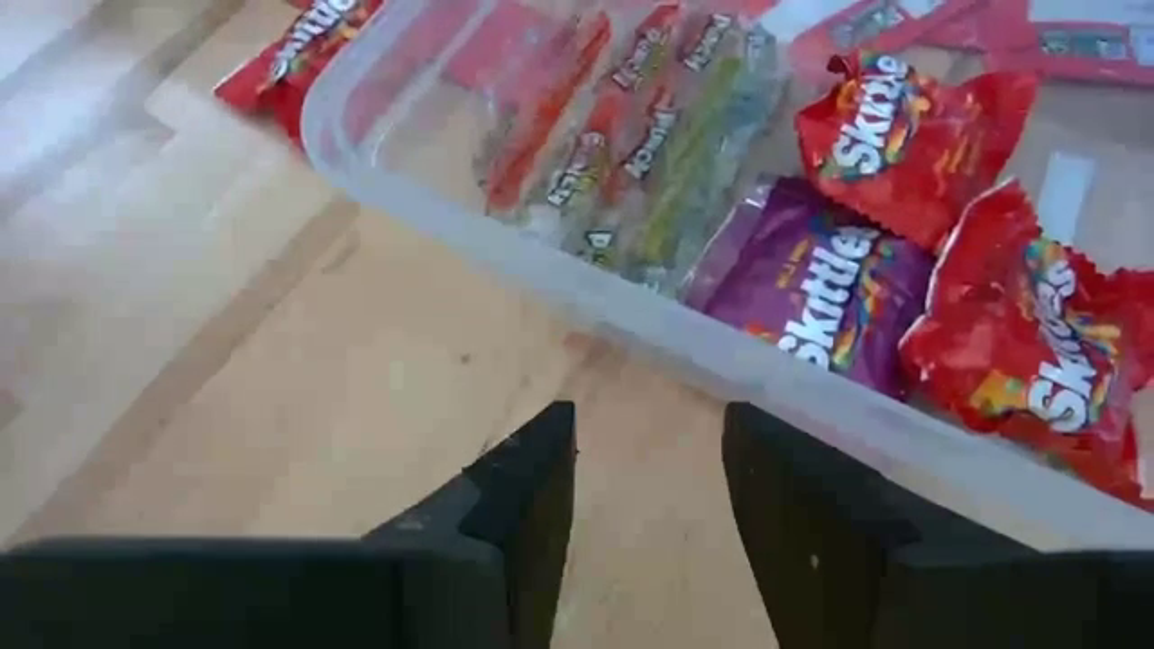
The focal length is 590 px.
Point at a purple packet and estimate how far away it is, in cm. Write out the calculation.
Location: (806, 278)
Endpoints: (723, 231), (913, 322)
Size in the image = √((913 - 723)² + (322 - 231)²) = 211 px
True size ≈ 5.7 cm
Depth = focal length × true size / size in the image = 590 × 5.7 / 211 = 15.9 cm
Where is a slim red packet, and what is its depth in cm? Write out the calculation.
Location: (907, 137)
Endpoints: (838, 86), (997, 173)
Size in the image = √((997 - 838)² + (173 - 86)²) = 181 px
True size ≈ 5.4 cm
Depth = focal length × true size / size in the image = 590 × 5.4 / 181 = 17.6 cm
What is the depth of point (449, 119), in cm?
20.9
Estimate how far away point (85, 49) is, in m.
0.245
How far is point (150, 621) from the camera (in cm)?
3.6
